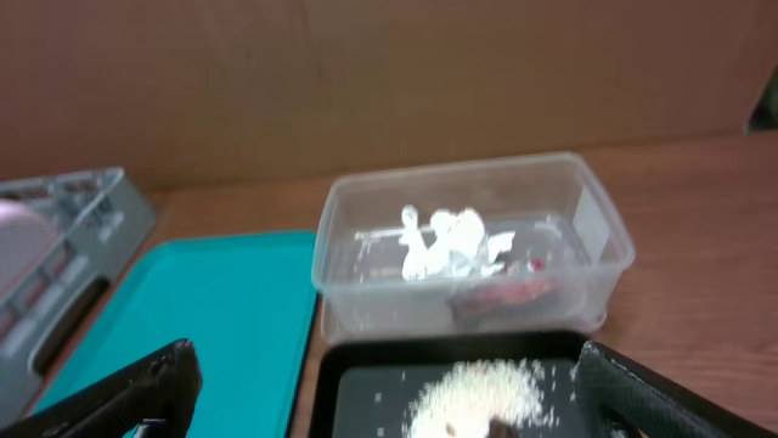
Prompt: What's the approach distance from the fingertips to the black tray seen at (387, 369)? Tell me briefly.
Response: Approximately 247 millimetres.

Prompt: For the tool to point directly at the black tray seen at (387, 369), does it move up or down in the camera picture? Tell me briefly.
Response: The answer is down.

